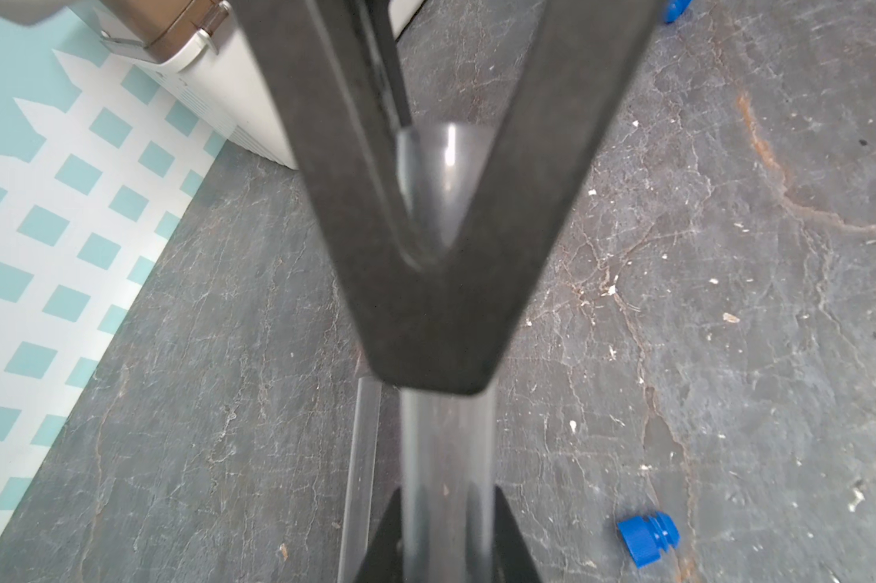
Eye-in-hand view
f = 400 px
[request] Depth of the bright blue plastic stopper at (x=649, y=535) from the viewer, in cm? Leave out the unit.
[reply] 15.8
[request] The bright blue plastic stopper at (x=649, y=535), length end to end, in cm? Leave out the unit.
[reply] 2.0
